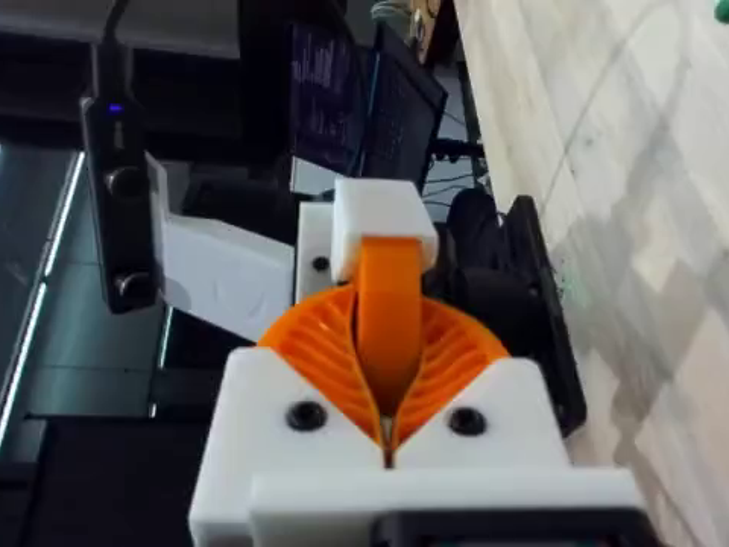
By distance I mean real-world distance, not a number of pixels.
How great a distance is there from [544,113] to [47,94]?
127.52 inches

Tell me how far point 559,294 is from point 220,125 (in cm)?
299.0

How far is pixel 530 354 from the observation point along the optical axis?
1.361ft

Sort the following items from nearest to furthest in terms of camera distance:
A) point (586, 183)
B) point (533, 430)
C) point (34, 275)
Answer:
point (533, 430) → point (586, 183) → point (34, 275)

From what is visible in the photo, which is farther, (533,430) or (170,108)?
(170,108)

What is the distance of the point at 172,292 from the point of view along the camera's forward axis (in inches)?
12.42

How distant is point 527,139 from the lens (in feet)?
1.59

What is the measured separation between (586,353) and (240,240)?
0.24 m

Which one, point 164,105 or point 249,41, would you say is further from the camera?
point 164,105

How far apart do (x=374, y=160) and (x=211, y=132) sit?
216.0 centimetres

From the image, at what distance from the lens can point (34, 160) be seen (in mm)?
3304

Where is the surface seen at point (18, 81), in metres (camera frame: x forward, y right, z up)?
(2.988, -1.847, 1.029)

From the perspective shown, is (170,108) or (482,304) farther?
(170,108)

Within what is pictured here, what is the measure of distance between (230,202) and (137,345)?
3371 millimetres

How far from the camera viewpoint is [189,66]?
324.9cm

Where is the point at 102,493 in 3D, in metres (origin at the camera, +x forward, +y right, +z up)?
(1.630, -0.757, -0.635)

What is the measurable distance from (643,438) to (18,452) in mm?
3322

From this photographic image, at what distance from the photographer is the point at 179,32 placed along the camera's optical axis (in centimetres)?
313.7

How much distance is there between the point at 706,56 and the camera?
27.4 centimetres

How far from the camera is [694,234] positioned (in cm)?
27.5

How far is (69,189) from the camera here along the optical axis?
3.39m

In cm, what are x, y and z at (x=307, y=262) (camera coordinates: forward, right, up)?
(25.6, -2.6, 0.5)

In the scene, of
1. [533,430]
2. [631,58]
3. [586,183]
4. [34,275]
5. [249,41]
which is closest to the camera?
[533,430]
